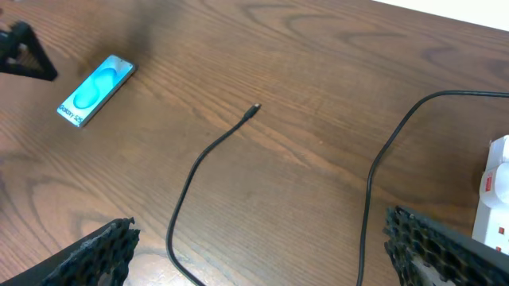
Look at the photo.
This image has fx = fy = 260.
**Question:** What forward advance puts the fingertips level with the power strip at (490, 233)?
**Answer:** That'd be 14.1 cm.

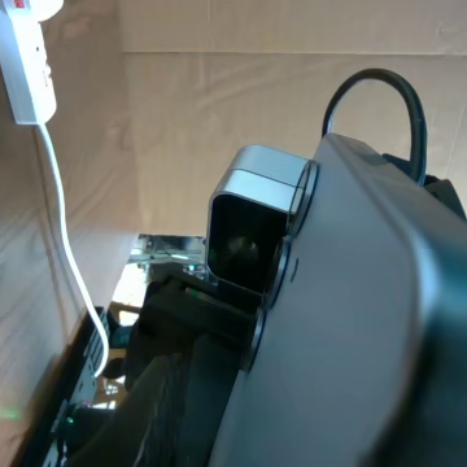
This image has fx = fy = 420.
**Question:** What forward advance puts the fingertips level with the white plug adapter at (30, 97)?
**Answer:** That'd be 36.7 cm.

